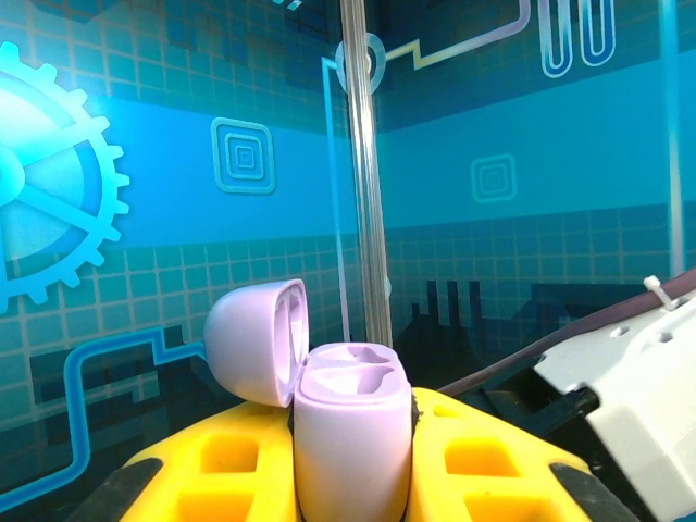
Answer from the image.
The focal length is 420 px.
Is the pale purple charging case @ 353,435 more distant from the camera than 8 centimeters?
No
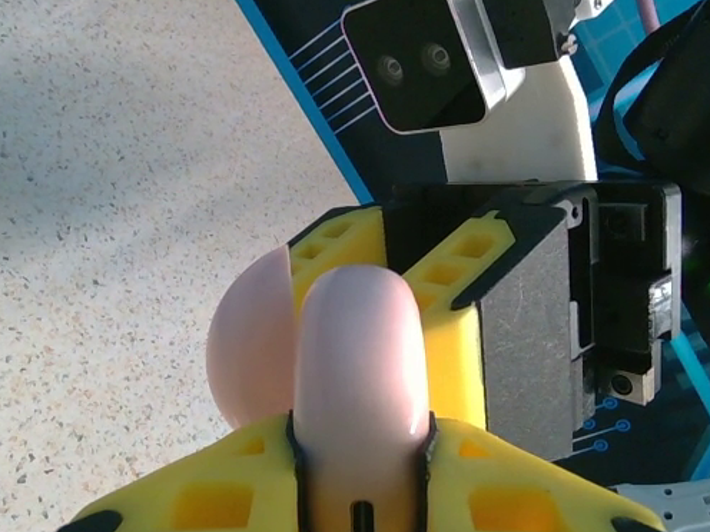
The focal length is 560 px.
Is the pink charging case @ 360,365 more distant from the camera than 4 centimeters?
Yes
